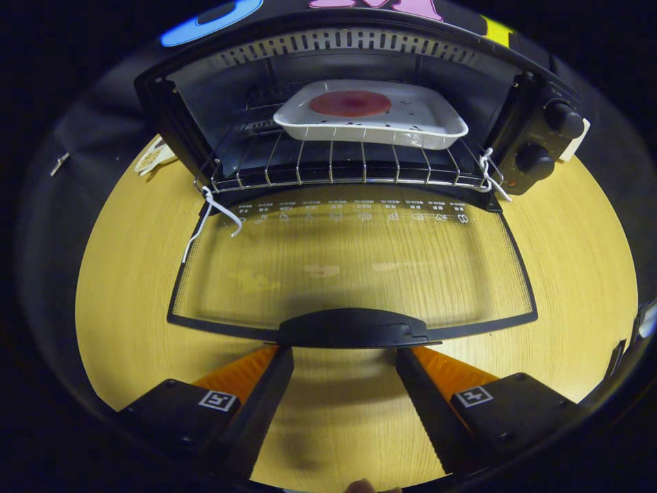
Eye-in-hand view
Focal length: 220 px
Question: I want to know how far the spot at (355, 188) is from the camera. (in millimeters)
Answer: 216 millimetres

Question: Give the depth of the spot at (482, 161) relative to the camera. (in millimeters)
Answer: 138 millimetres

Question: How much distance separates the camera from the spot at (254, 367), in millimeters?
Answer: 108 millimetres

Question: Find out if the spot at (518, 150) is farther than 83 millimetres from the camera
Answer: yes

